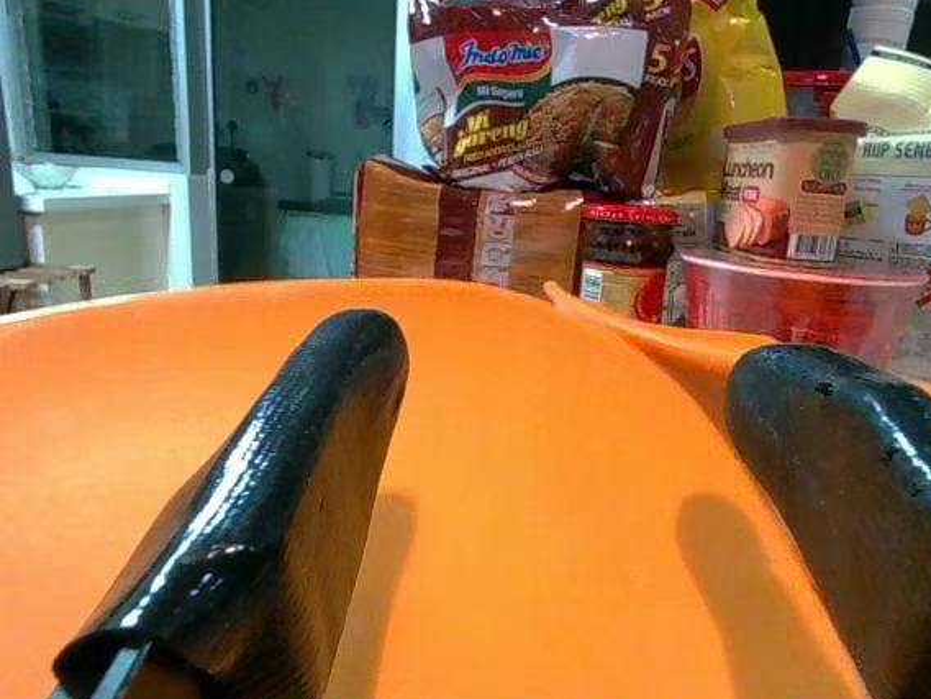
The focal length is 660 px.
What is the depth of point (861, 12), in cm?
60.0
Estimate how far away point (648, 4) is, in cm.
44.4
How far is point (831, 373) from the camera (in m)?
0.080
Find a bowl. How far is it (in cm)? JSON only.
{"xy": [854, 312], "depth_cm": 33.1}
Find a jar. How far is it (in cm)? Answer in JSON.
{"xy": [628, 238], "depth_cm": 42.1}
